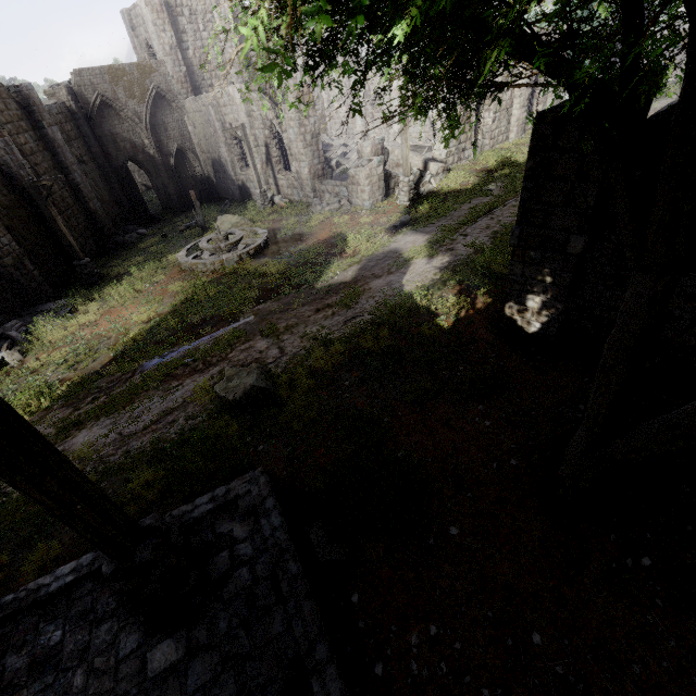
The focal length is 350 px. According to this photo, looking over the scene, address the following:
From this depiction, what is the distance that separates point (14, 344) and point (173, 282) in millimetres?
5777

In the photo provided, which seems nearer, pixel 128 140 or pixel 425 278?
pixel 425 278

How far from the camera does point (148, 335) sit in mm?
11664

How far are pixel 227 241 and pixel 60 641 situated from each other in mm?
14164

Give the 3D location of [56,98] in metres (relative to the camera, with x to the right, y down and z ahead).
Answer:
(-18.63, -15.92, 22.20)

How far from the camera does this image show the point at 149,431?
316 inches

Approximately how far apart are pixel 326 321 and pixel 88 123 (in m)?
26.2

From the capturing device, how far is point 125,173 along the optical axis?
26250mm

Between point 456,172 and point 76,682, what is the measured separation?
24.0 m

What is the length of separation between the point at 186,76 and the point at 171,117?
324 centimetres

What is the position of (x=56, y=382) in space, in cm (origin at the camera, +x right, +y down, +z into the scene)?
(-869, 102, 1036)

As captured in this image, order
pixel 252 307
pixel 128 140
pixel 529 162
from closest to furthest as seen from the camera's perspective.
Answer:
1. pixel 529 162
2. pixel 252 307
3. pixel 128 140

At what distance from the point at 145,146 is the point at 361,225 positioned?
2163 centimetres

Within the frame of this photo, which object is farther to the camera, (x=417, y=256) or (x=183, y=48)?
(x=183, y=48)

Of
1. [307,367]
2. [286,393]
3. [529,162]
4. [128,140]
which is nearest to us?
[529,162]

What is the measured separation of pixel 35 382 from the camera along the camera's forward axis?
1014 cm

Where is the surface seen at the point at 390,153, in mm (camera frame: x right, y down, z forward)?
(2750, -12429, 22281)

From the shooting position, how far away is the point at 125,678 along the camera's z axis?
4023 millimetres

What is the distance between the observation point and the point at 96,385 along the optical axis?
386 inches

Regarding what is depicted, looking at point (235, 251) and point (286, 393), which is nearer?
point (286, 393)

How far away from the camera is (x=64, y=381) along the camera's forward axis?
10422mm

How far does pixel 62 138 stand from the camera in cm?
2053

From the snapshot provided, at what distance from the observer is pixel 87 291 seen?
14953mm
